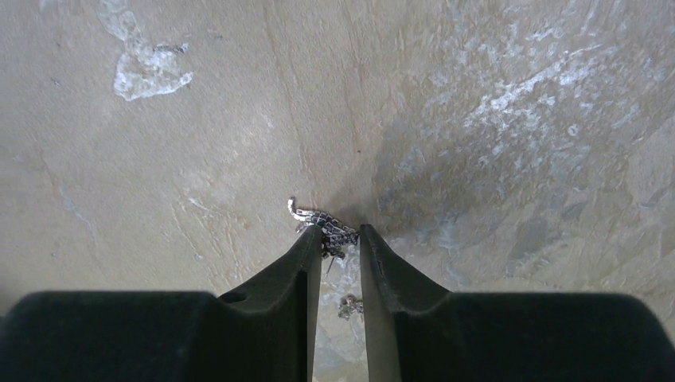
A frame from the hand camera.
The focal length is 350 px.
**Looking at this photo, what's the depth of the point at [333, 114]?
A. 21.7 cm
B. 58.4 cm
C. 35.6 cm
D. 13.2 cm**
D

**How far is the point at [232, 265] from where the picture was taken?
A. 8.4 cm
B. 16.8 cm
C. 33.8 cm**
B

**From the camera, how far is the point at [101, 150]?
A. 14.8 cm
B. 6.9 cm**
A

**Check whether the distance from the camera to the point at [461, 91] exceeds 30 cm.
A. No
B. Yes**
A

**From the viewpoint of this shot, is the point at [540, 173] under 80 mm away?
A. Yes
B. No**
B

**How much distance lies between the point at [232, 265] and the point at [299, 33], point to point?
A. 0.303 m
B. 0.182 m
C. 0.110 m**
C

